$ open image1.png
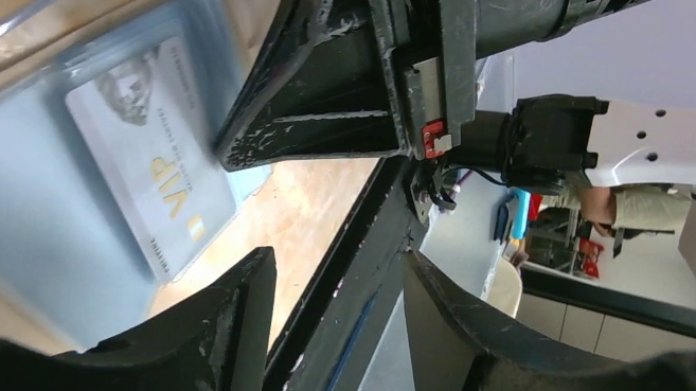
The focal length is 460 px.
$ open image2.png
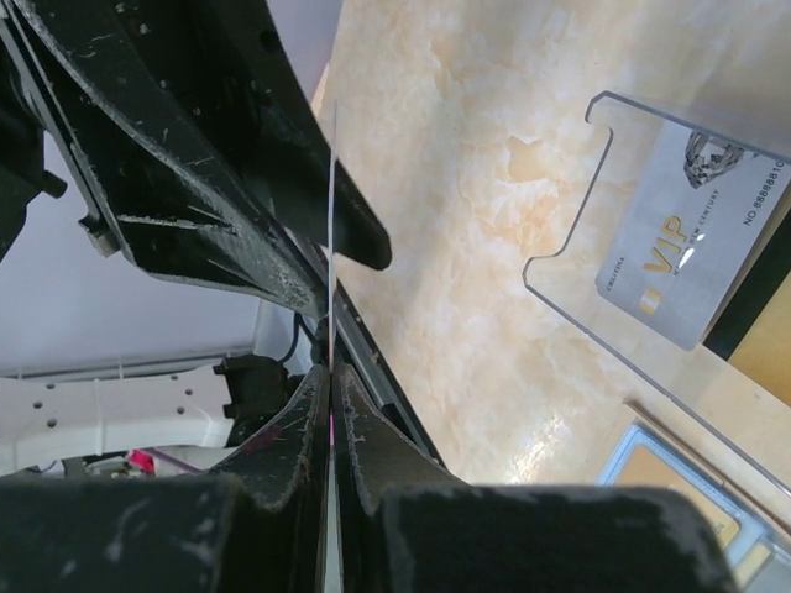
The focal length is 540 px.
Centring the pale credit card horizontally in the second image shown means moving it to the left.
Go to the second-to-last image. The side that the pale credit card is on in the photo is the left.
